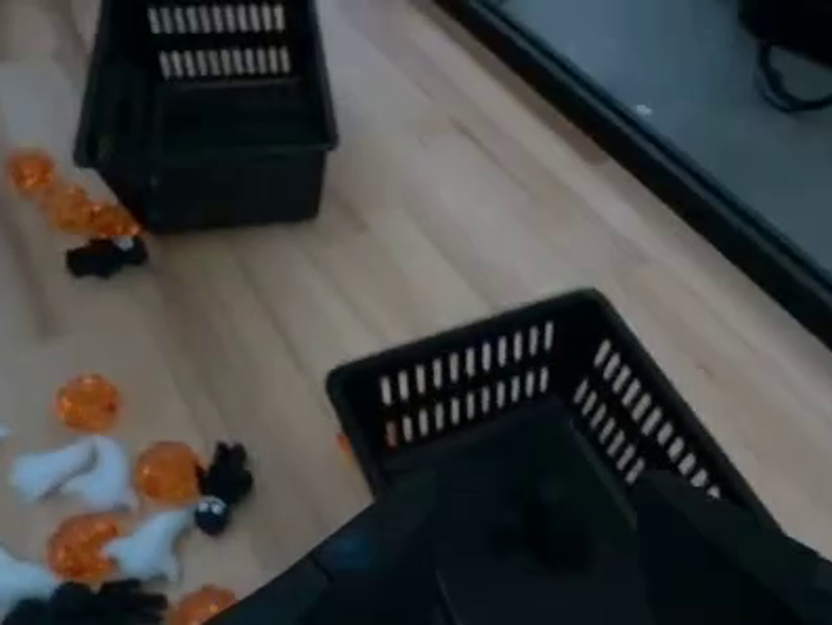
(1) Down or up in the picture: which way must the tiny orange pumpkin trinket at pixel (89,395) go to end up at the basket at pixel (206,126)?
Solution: up
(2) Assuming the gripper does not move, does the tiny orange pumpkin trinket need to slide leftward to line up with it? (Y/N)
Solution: N
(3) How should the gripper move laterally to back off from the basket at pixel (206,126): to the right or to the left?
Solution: right
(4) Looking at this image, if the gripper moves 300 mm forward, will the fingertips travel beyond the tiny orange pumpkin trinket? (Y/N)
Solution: Y
